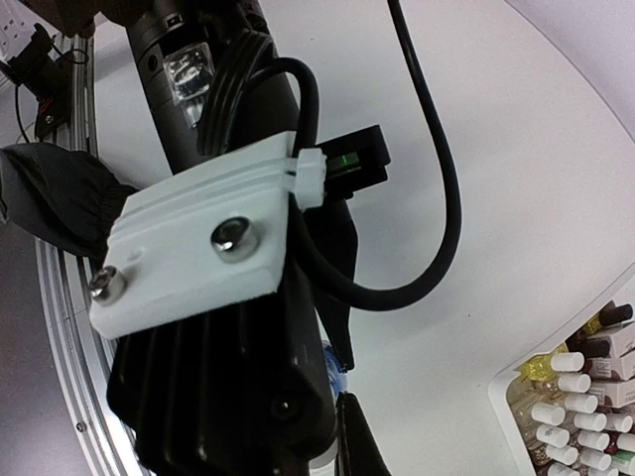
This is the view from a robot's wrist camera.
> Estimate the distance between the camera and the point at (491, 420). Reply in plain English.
The point at (491, 420) is at a depth of 257 mm.
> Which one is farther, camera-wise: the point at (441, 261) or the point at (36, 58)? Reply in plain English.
Of the two, the point at (441, 261) and the point at (36, 58), the farther is the point at (36, 58).
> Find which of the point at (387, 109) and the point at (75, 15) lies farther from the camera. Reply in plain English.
Of the point at (387, 109) and the point at (75, 15), the one sitting further away is the point at (387, 109).
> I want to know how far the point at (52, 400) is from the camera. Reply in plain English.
From where the picture was taken, the point at (52, 400) is about 282 mm away.
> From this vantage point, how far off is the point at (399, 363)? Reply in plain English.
The point at (399, 363) is at a depth of 285 mm.
